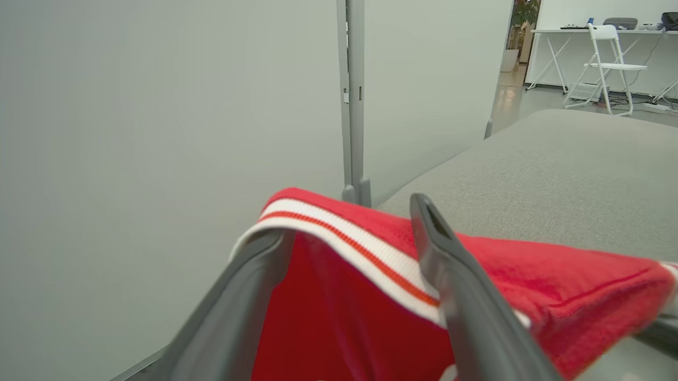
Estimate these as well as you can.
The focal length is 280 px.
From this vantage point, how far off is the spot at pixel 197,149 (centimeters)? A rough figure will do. 48
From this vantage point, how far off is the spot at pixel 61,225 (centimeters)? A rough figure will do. 38
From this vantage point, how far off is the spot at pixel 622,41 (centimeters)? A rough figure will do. 270
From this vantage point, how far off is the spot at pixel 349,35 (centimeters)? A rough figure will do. 64
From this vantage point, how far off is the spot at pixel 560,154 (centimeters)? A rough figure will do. 58
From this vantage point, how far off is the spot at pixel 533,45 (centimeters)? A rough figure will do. 343
